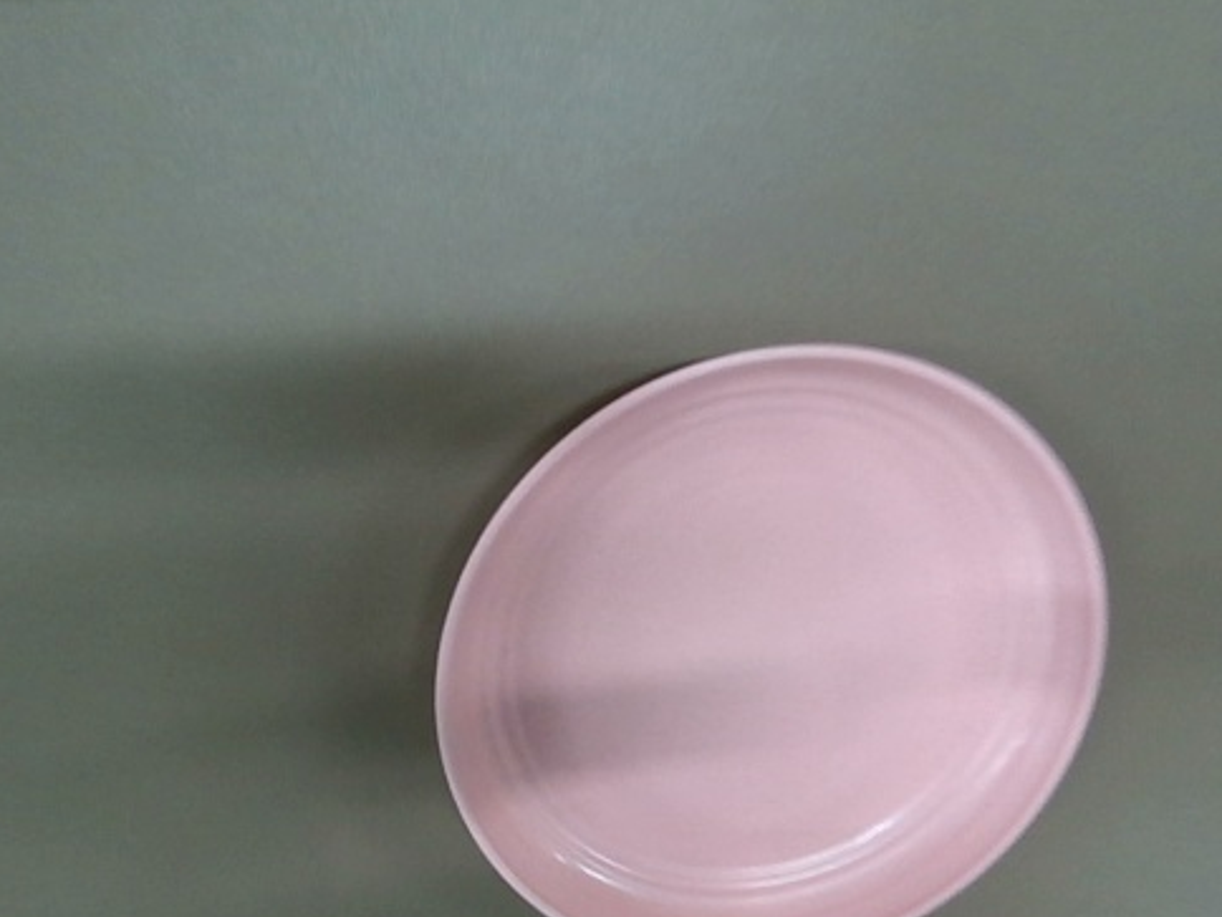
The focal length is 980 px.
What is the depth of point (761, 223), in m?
0.256
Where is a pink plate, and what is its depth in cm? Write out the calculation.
Position in the image: (771, 658)
Edge pixels: (530, 898), (1013, 414)
Apparent size = √((1013 - 530)² + (898 - 414)²) = 684 px
True size ≈ 19.3 cm
Depth = focal length × true size / apparent size = 980 × 19.3 / 684 = 27.7 cm
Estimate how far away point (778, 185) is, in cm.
25.3
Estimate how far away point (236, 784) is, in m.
0.281
